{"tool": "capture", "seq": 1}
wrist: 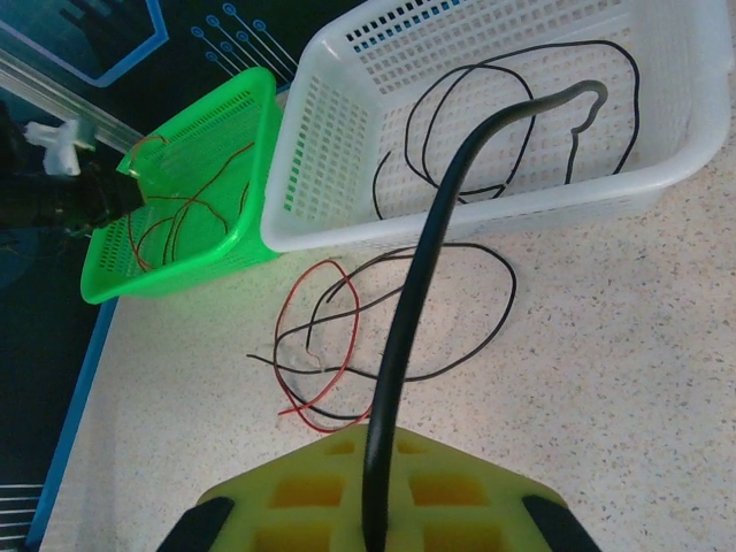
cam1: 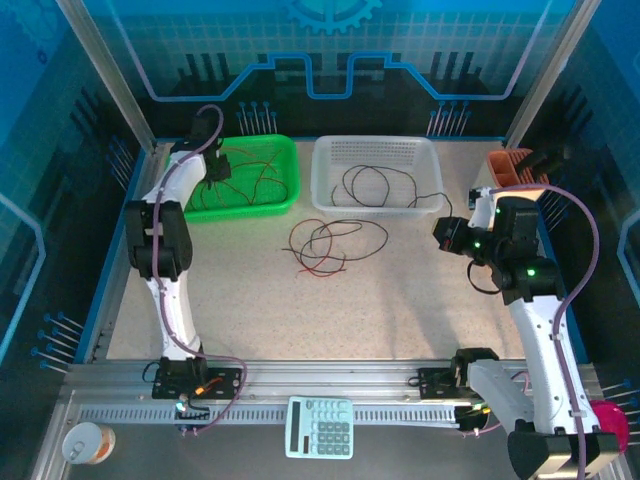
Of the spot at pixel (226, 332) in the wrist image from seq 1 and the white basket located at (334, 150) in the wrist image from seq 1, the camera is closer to the white basket located at (334, 150) in the wrist image from seq 1.
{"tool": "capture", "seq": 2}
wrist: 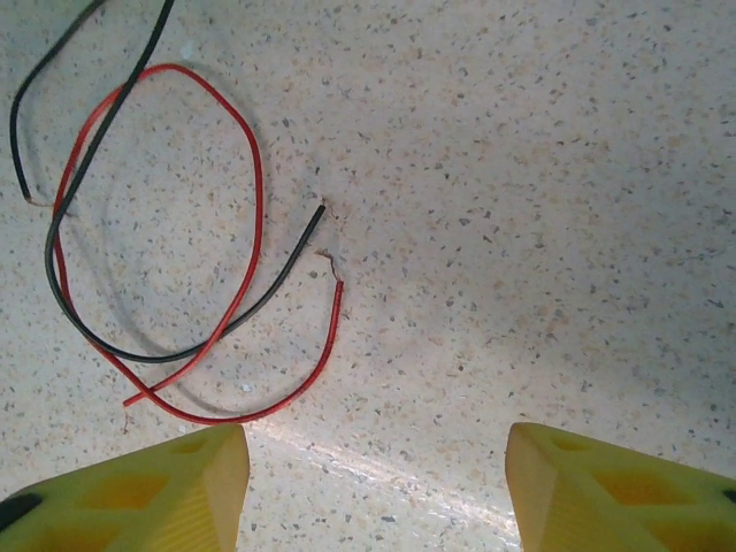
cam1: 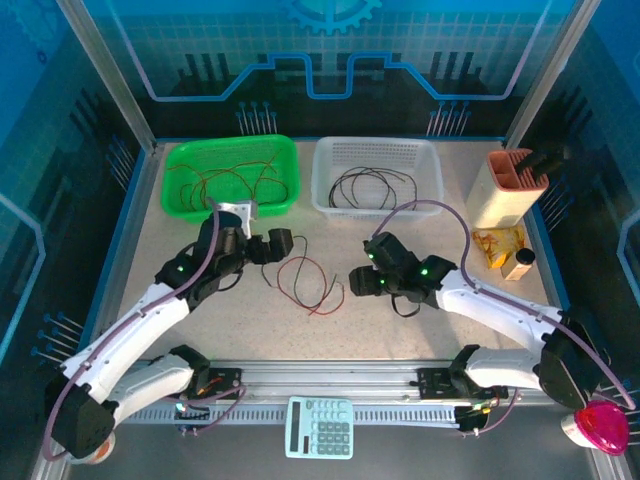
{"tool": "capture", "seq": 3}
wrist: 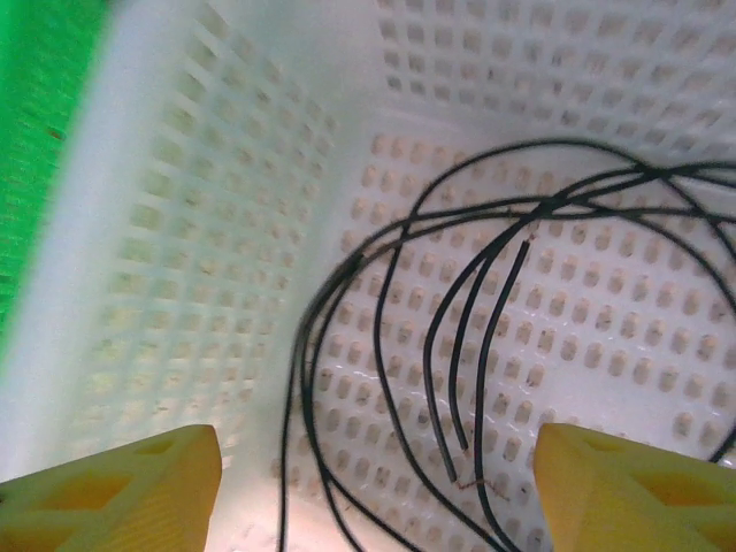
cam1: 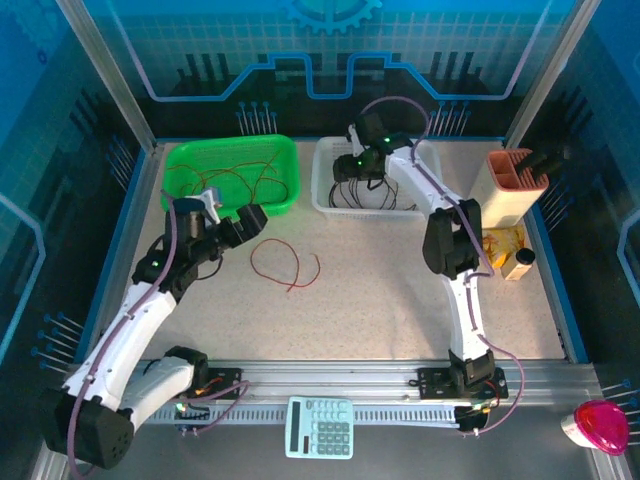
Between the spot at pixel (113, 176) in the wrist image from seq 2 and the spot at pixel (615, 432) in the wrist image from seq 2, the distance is twenty-seven centimetres.
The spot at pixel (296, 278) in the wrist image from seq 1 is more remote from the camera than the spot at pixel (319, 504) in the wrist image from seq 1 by forty-five centimetres.
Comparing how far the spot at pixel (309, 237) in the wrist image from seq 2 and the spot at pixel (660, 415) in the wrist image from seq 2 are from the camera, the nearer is the spot at pixel (660, 415) in the wrist image from seq 2.
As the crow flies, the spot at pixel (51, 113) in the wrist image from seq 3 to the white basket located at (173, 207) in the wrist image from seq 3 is seven centimetres.
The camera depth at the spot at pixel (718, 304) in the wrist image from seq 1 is twenty-eight centimetres.
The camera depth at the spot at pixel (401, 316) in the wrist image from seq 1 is seven centimetres.
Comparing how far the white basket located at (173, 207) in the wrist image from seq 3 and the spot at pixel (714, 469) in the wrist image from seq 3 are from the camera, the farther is the white basket located at (173, 207) in the wrist image from seq 3.
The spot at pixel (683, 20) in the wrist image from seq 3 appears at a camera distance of thirteen centimetres.
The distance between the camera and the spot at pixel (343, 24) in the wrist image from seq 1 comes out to forty-six centimetres.
